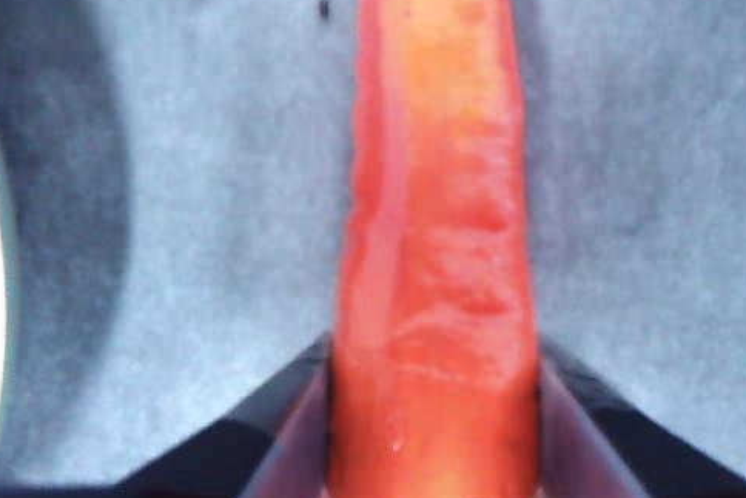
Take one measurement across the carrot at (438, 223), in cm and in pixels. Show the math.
Actual size ≈ 2.9 cm
Edges: (347, 223), (524, 223)
Size in the image = 524 − 347 = 177 px
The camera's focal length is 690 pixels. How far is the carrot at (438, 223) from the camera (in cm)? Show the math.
Distance = focal length × actual size / size in the image = 690 × 2.9 / 177 = 11.3 cm
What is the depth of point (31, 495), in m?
0.071
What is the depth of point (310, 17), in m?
0.139
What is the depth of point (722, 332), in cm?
13.9
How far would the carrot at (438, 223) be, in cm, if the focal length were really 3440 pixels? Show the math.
Distance = focal length × actual size / size in the image = 3440 × 2.9 / 177 = 56.4 cm
